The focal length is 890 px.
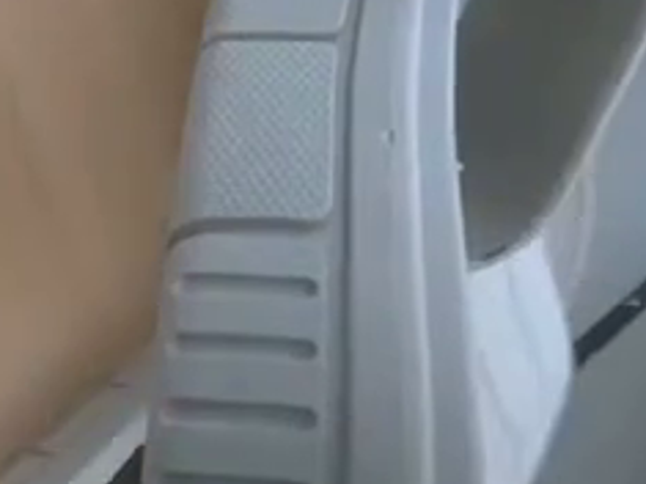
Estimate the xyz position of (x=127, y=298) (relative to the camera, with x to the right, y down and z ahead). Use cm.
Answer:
(-4.8, 1.4, 21.4)

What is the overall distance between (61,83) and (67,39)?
10 millimetres

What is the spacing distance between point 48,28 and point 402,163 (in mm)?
151

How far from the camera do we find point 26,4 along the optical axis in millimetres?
196

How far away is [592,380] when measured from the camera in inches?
86.51

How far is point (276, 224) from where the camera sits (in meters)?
0.069

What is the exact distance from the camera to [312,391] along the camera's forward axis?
6.5 centimetres

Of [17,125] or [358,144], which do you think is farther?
[17,125]

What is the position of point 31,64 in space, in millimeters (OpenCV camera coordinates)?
(-66, -40, 196)

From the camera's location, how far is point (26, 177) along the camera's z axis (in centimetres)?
19.6

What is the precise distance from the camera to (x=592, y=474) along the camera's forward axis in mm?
2216

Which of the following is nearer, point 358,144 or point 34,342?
point 358,144

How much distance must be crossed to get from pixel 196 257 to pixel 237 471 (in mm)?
17

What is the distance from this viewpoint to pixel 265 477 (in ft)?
0.207

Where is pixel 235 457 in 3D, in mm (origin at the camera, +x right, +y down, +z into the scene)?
(-6, 15, 63)

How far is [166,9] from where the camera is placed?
22.2 centimetres

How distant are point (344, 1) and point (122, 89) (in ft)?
0.475

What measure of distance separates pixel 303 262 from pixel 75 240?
5.78 inches

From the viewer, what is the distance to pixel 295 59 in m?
0.075

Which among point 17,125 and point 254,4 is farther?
point 17,125

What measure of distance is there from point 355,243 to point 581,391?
220.2 cm
